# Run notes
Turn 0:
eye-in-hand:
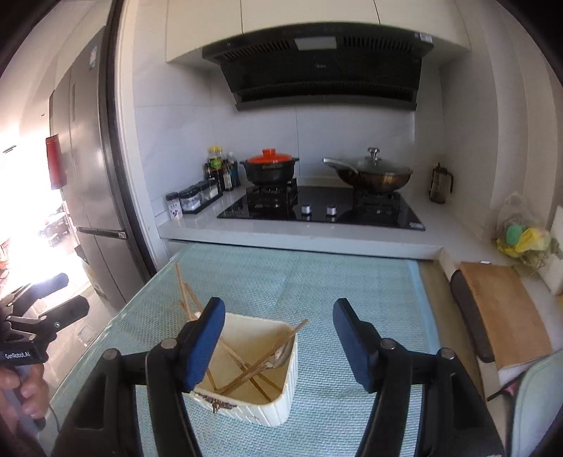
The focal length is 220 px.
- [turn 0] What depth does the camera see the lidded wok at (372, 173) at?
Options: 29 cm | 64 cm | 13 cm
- 64 cm
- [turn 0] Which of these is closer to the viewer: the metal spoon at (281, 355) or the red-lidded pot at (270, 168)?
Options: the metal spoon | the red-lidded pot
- the metal spoon
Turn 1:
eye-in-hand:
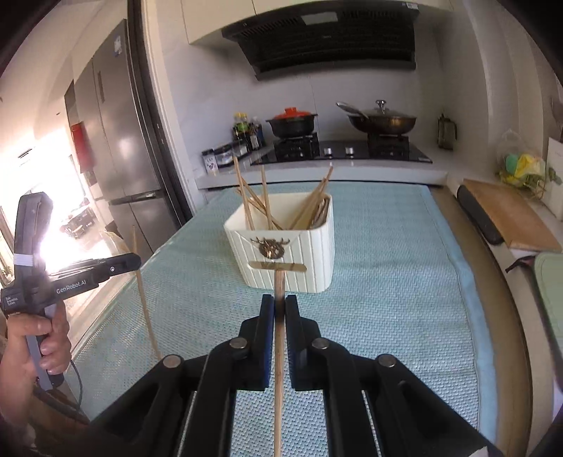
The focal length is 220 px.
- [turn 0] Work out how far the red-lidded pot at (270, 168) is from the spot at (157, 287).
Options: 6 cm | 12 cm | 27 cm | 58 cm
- 58 cm
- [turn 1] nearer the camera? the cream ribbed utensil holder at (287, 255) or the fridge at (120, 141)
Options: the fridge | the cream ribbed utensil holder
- the cream ribbed utensil holder
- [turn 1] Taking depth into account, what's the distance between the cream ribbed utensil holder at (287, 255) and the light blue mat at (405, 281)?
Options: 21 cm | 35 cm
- 21 cm
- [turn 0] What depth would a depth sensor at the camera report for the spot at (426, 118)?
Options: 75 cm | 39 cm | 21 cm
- 75 cm
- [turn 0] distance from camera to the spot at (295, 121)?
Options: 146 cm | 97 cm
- 97 cm
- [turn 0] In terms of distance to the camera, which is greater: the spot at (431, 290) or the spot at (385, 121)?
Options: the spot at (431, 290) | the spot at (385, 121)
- the spot at (385, 121)
